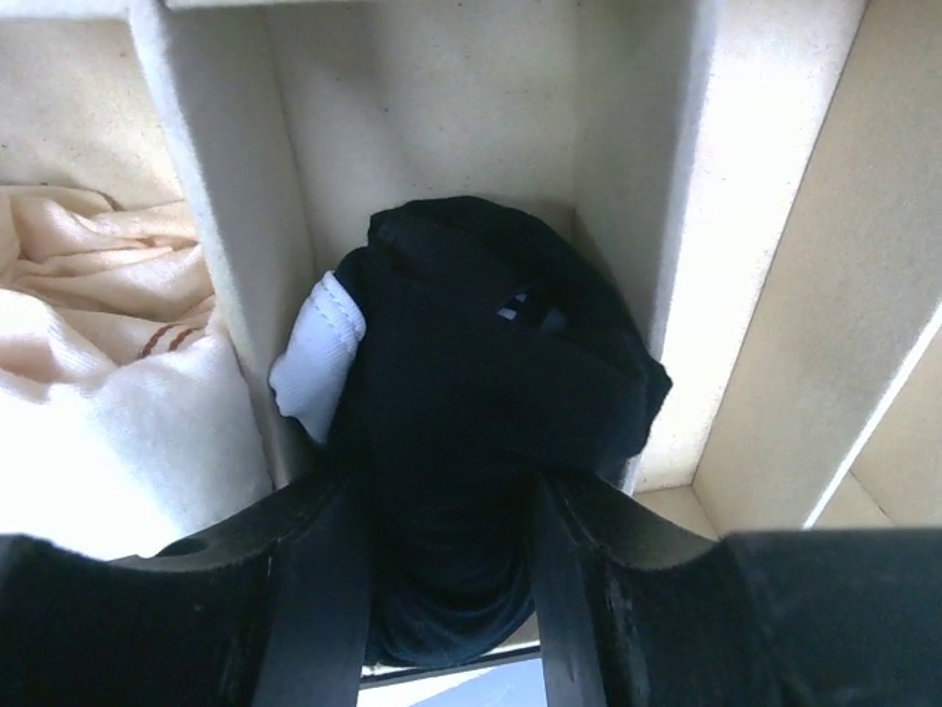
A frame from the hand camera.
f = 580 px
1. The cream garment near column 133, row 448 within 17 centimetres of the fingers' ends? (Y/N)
Y
